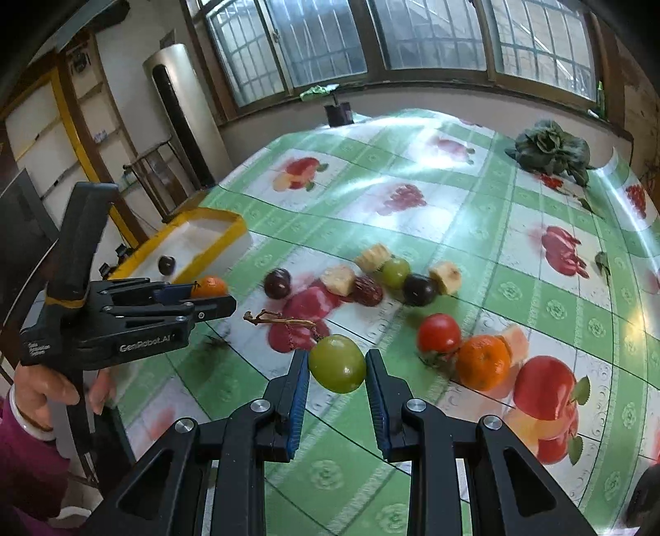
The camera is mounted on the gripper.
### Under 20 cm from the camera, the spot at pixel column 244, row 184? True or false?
false

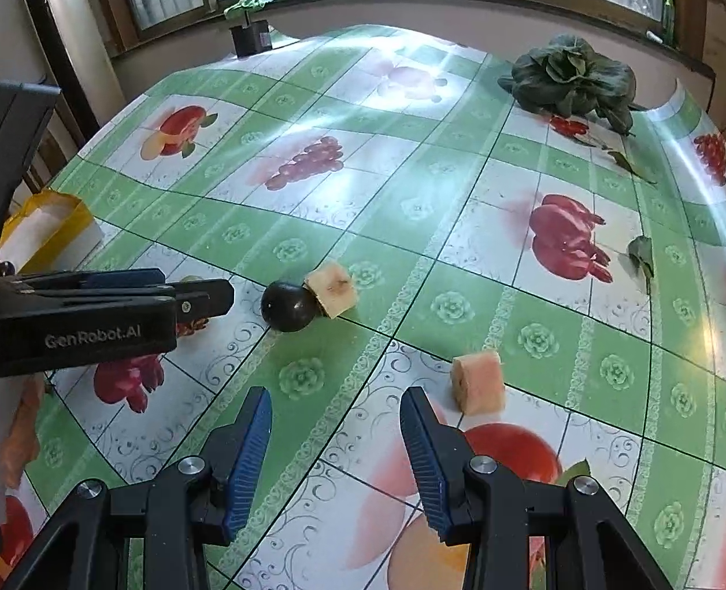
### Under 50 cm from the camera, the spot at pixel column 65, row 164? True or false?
false

